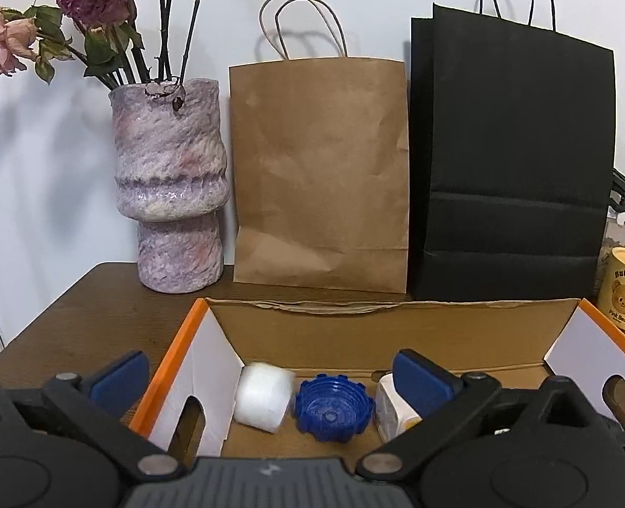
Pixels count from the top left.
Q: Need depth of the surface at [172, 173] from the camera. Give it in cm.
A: Estimated at 35.9 cm.
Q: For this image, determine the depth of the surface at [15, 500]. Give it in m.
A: Its depth is about 0.036 m.
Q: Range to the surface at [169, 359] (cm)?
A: Depth: 20.0 cm.
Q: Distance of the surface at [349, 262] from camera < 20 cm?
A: Nope.
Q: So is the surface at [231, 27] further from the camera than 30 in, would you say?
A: Nope.
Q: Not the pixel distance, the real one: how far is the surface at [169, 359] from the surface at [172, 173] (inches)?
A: Estimated: 8.7 in.
